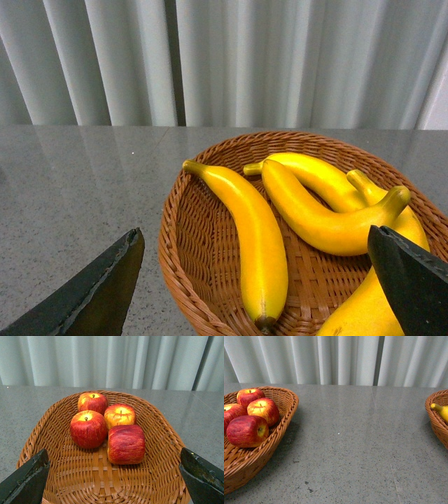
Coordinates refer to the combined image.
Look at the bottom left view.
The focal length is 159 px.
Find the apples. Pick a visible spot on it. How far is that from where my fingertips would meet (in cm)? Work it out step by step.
Where the fingertips would meet: pixel (111, 450), depth ≈ 10.2 cm
Apples: pixel (88, 429), depth ≈ 27.4 cm
Forward = object depth − fingertip depth = 27.4 − 10.2 = 17.2 cm
Right of the fingertips ≈ -2.5 cm
Down from the fingertips ≈ 0.0 cm
Distance = √(forward² + right² + down²) = √(17.2² + (-2.5)² + 0.0²) = 17.4 cm
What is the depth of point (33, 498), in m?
0.081
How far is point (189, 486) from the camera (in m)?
0.090
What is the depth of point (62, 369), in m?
0.655
